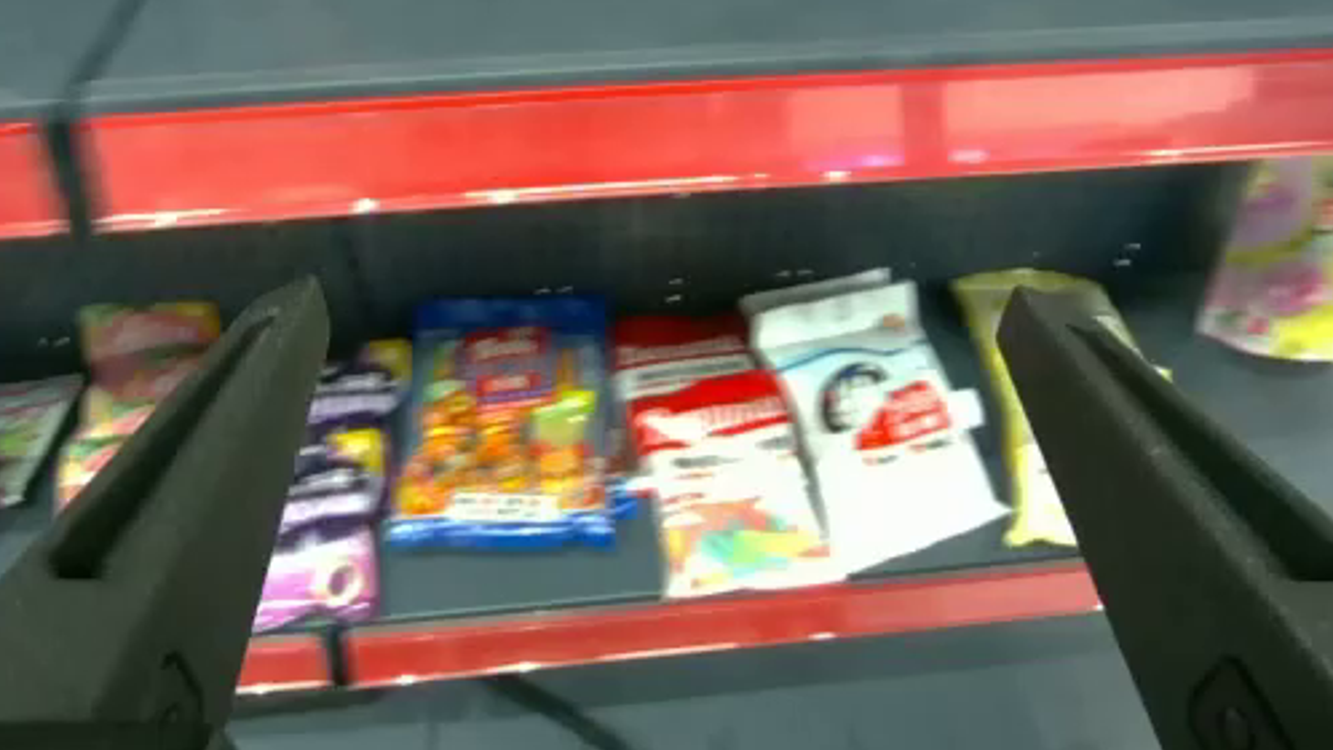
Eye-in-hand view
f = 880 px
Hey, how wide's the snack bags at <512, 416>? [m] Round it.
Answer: About 0.16 meters.
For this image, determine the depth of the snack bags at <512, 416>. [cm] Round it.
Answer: About 69 centimeters.
